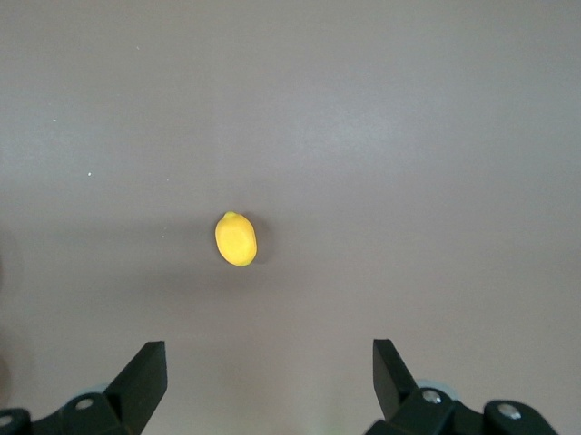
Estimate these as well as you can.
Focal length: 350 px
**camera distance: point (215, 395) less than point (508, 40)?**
no

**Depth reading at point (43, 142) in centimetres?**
58.1 cm

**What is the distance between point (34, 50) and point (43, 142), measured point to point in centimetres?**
14.6 cm

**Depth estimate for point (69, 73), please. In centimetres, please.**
56.5 cm

